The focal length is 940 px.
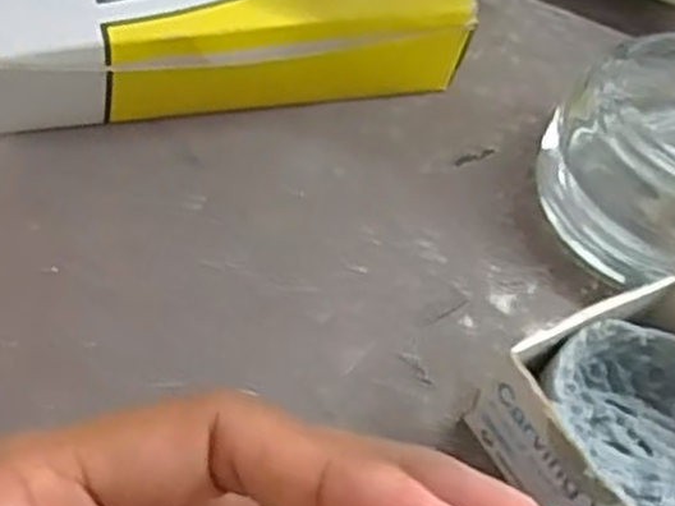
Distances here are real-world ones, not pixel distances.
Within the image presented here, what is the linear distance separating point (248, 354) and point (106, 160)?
0.248 feet

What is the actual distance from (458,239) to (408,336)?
0.039m

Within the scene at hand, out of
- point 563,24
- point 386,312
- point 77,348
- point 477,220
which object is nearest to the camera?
point 77,348

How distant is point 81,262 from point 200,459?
0.113 metres

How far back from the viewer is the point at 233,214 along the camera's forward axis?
0.887 ft

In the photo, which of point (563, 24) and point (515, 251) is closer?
point (515, 251)

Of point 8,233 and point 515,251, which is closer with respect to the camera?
point 8,233

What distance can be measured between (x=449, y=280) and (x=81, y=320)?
4.08 inches

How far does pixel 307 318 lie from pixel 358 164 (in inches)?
2.30

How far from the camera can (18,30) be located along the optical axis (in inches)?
9.90

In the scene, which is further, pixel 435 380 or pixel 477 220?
pixel 477 220

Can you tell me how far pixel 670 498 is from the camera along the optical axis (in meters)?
0.223

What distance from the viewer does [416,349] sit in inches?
10.14

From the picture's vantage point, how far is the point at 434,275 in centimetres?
27.3

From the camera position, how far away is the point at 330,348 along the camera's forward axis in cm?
25.2

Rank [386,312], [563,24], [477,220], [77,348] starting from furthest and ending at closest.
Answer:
[563,24], [477,220], [386,312], [77,348]

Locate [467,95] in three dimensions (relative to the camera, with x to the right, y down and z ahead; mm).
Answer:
(43, -53, 320)

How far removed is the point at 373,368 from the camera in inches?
9.91

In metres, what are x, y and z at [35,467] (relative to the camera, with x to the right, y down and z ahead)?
(-0.049, 0.035, 0.148)

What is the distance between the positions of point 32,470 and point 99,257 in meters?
0.111

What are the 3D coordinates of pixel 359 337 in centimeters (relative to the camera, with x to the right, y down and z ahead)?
(0.6, 2.3, 25.6)

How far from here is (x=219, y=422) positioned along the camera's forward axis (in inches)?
5.97

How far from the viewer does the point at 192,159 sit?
280mm
